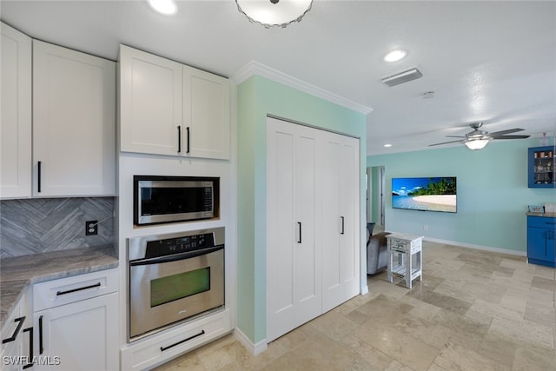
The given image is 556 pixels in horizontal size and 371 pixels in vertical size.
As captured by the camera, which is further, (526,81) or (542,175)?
(542,175)

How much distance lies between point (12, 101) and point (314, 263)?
8.96 feet

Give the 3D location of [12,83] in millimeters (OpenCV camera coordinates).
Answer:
(-1720, -659, 1509)

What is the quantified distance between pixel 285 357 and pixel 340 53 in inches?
100

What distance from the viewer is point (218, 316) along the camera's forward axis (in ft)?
7.04

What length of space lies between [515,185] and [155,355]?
6823mm

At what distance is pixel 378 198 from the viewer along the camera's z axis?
761cm

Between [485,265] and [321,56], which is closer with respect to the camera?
[321,56]

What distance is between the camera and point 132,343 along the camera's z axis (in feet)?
5.69

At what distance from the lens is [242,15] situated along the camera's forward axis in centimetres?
141

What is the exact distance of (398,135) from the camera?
15.6 feet

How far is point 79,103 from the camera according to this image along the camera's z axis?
177 centimetres

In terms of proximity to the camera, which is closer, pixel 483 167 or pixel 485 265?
pixel 485 265

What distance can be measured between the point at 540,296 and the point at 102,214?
533 centimetres

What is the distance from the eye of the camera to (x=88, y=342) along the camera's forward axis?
159 cm

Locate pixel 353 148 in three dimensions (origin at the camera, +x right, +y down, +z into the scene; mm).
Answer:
(956, -475, 2963)

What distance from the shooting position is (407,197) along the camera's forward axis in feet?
21.1

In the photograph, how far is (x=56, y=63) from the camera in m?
1.68

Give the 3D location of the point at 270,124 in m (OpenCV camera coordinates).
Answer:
(-0.07, -0.56, 2.14)

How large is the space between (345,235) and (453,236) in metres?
4.51

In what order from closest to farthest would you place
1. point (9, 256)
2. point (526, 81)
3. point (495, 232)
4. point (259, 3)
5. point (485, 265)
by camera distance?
1. point (259, 3)
2. point (9, 256)
3. point (526, 81)
4. point (485, 265)
5. point (495, 232)

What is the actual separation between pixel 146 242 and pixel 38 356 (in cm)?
84

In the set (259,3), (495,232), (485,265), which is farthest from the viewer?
(495,232)
